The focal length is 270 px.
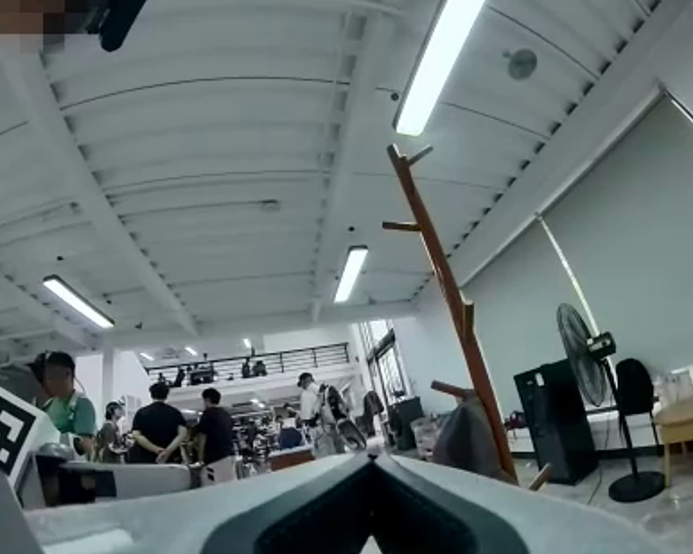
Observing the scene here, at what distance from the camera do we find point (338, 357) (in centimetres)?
483.5

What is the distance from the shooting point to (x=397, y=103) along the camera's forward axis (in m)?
1.786

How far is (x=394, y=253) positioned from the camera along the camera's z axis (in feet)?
11.400

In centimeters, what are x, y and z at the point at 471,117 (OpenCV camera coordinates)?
(94.0, -130.1, 191.9)

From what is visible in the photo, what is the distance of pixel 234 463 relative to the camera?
277.9cm

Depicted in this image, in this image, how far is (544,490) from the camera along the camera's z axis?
4.689 feet

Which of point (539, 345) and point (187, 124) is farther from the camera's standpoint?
point (539, 345)

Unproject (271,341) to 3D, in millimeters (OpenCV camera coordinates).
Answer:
(-1388, 1158, 4858)

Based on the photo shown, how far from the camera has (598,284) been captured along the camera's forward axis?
193.1 centimetres

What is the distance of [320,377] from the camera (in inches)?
181.08

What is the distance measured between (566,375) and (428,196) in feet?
7.080

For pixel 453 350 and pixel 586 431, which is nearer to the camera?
pixel 586 431

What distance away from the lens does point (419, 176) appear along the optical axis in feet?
7.971

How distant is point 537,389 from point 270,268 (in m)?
3.098

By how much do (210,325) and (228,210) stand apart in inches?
95.73

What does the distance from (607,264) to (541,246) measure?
0.801m

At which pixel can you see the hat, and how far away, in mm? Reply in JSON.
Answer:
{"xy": [464, 441], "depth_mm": 377}

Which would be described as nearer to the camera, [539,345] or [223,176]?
[223,176]

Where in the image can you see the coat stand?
(456,305)
